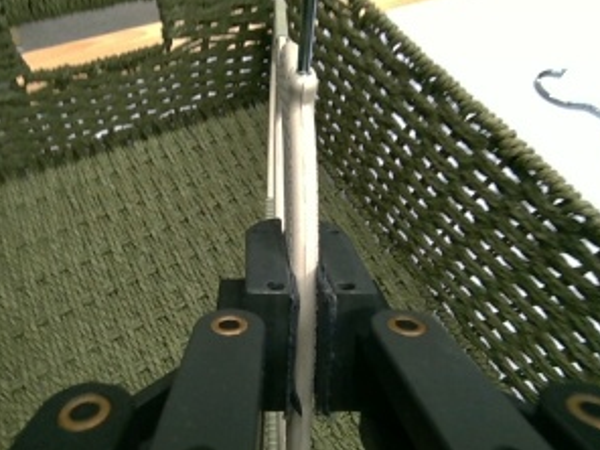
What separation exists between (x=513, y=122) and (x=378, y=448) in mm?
385

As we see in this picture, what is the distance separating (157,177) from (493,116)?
20.0cm

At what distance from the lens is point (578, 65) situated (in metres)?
0.466

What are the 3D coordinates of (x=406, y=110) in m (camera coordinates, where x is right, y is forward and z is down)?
(0.054, 0.235, -0.059)

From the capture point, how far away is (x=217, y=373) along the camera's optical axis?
0.060 meters

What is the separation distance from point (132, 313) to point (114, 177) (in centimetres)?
9.8

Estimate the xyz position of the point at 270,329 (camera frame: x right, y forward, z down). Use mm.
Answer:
(-6, 80, 19)

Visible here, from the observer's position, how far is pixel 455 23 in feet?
1.557

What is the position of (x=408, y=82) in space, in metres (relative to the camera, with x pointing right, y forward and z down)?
(0.053, 0.228, -0.071)

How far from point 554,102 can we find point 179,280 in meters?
0.373

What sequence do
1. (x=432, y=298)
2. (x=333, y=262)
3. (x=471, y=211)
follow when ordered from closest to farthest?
(x=333, y=262), (x=471, y=211), (x=432, y=298)

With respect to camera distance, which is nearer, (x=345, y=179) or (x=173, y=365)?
(x=173, y=365)

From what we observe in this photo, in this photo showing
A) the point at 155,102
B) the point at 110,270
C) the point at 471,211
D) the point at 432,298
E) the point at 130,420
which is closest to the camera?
the point at 130,420

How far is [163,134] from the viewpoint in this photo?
0.310 m

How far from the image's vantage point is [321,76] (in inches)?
11.31

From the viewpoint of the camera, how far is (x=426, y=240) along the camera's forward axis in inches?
10.18

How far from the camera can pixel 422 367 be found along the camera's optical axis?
0.211ft

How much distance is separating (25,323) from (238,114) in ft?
0.672

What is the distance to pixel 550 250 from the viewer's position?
0.195 meters

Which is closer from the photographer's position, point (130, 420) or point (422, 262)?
point (130, 420)

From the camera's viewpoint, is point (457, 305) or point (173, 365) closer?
point (173, 365)

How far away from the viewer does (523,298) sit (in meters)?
0.216

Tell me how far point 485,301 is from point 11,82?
0.281 meters
